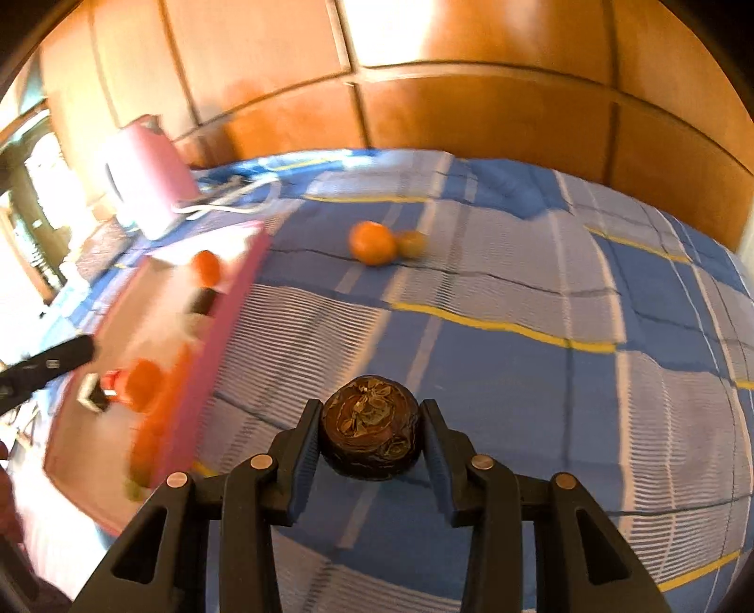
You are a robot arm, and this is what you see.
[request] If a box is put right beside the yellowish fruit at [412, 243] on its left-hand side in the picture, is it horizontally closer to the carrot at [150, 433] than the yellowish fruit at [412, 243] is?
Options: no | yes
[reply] yes
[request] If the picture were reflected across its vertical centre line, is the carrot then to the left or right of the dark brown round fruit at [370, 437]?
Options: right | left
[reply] right
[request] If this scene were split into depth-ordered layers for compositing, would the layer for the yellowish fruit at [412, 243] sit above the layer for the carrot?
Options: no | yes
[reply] no
